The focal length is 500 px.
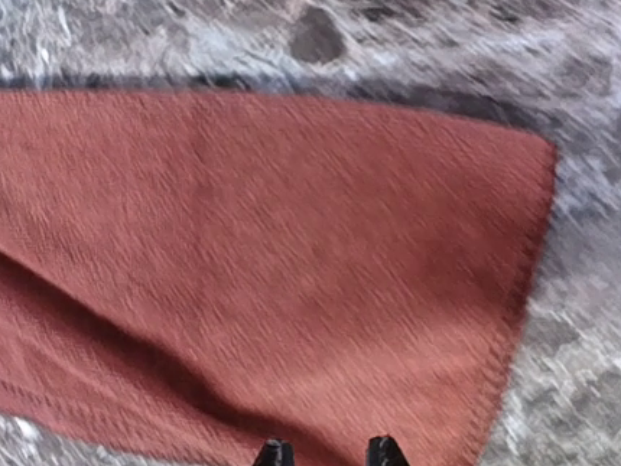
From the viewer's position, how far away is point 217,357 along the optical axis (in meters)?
0.151

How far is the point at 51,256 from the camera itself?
0.153 meters

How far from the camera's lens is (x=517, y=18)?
11.9cm

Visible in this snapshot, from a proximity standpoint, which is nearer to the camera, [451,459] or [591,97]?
[591,97]

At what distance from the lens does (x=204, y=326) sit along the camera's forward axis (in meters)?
0.150

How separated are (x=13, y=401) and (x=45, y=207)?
0.099m

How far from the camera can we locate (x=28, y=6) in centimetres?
13.8

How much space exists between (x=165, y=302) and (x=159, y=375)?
2.6 cm

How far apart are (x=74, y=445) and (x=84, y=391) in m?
0.040

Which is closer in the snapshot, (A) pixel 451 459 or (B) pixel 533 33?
(B) pixel 533 33

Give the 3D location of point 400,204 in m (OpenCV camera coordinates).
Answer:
(0.024, -0.008, 0.132)

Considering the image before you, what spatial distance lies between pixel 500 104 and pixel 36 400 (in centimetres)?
20.5

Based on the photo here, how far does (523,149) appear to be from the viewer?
122mm

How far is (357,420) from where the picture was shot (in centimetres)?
15.3

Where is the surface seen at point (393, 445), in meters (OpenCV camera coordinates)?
(0.015, 0.040, 0.086)

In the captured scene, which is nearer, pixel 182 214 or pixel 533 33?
pixel 533 33

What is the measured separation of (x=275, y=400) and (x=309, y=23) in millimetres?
114

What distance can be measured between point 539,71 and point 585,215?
45 millimetres

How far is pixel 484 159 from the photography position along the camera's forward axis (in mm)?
124

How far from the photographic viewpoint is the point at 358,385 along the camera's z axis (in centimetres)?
14.9

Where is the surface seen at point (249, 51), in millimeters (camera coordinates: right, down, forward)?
(-18, -51, 133)
